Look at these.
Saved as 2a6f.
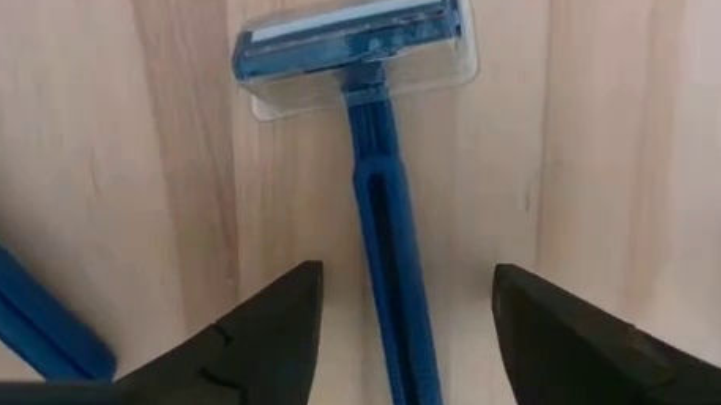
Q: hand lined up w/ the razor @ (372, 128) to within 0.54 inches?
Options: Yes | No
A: No
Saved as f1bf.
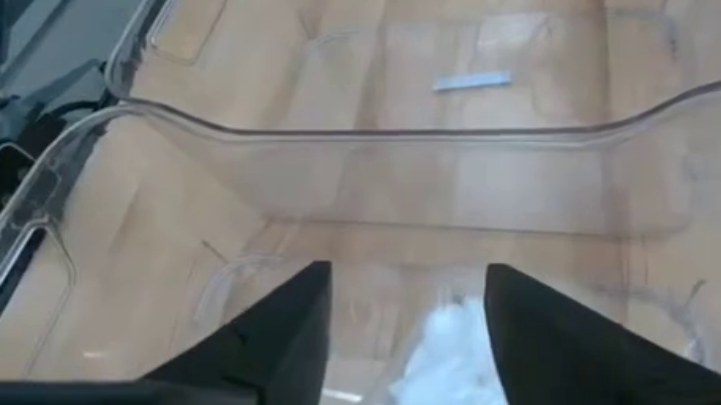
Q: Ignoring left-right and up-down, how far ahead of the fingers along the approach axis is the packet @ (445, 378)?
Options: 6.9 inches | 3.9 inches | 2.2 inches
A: 2.2 inches
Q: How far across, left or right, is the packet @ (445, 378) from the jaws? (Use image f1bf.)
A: Right: 0.7 inches
